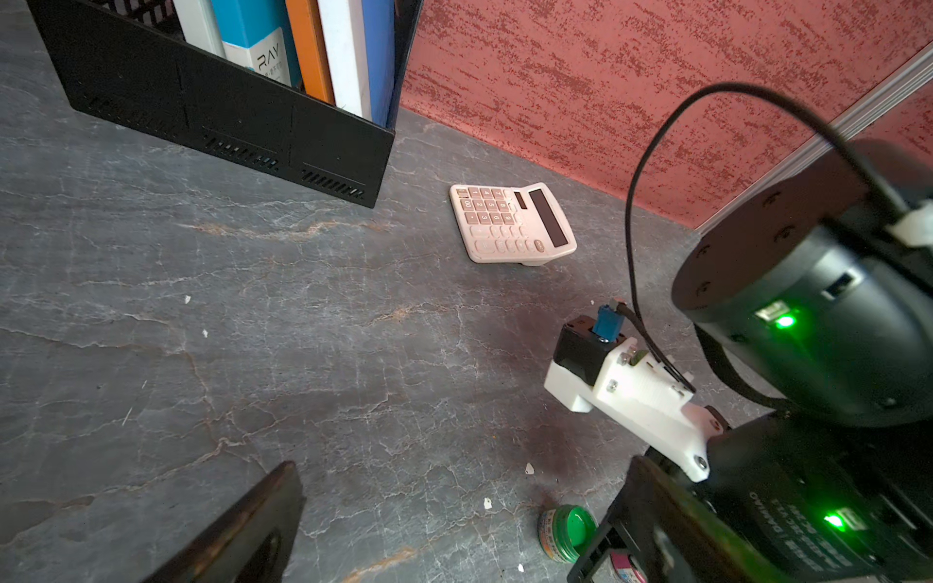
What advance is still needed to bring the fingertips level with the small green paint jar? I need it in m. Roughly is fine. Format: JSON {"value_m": 0.07}
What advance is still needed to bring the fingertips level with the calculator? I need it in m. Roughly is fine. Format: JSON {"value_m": 0.35}
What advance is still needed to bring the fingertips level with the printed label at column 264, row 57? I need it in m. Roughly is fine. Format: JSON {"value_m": 0.26}
